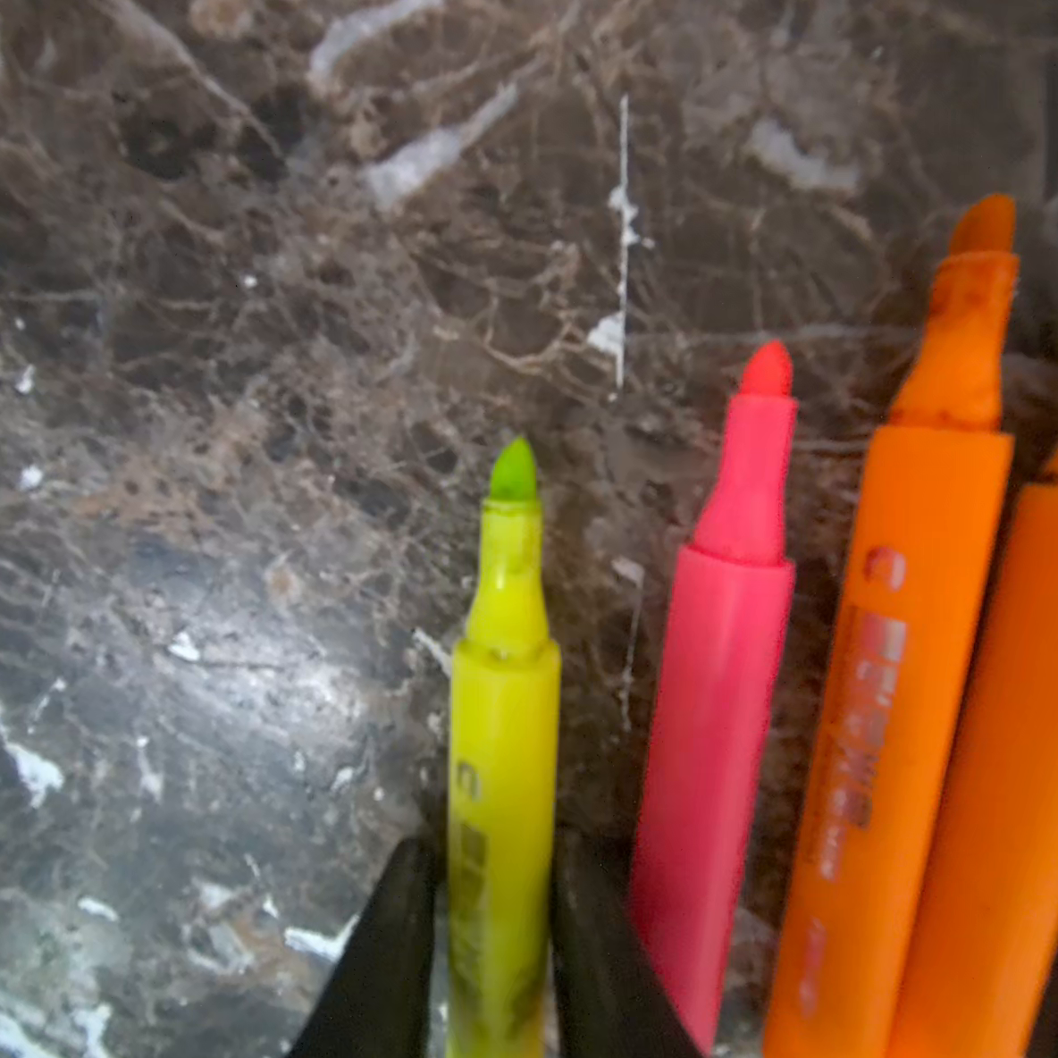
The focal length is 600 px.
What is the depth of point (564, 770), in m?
0.095
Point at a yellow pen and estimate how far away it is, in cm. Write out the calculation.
Location: (508, 651)
Edge pixels: (450, 751), (556, 754)
Size in the image = sqrt((556 - 450)^2 + (754 - 751)^2) = 106 px
True size ≈ 1.5 cm
Distance = focal length * true size / size in the image = 600 * 1.5 / 106 = 8.5 cm
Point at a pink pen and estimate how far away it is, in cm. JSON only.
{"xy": [734, 577], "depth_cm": 7.6}
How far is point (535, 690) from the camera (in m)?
0.079
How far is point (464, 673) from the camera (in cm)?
8.0
